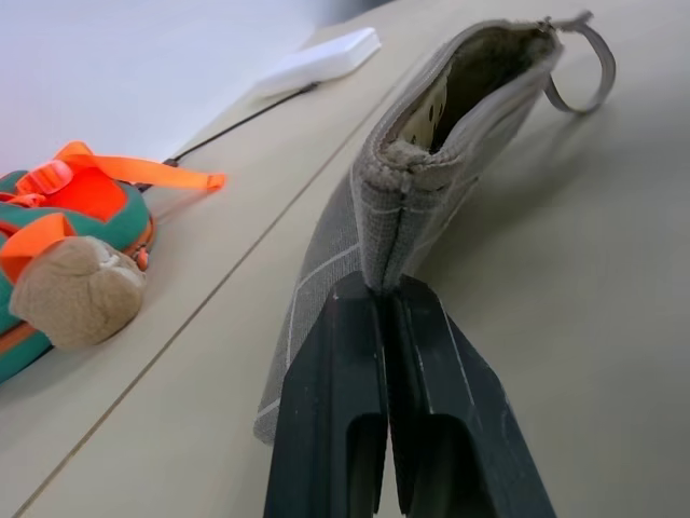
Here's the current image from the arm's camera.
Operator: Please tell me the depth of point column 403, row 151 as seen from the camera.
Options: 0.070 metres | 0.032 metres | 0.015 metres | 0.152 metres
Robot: 0.070 metres
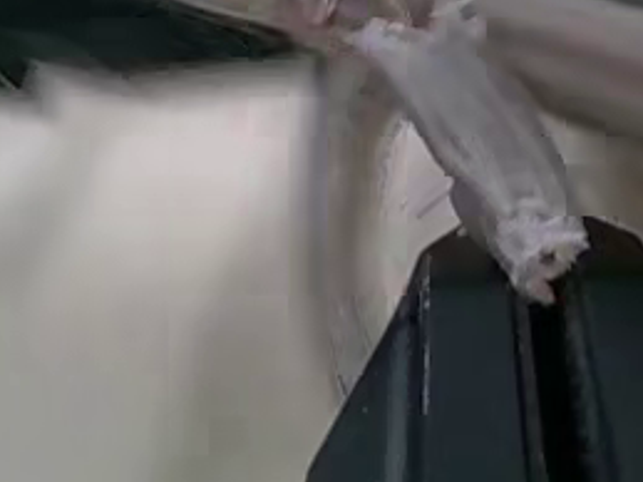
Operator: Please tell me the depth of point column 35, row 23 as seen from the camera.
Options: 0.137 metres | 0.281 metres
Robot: 0.137 metres
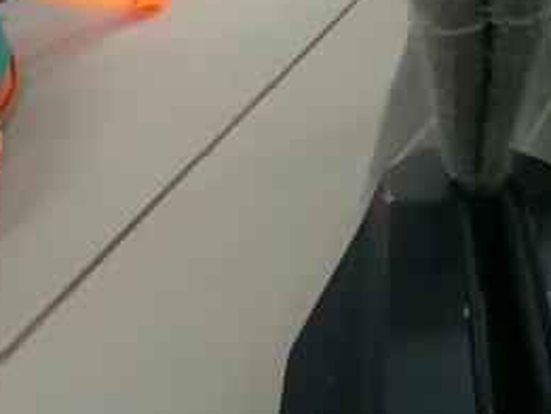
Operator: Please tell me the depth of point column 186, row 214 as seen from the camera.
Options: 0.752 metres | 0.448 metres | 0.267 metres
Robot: 0.267 metres
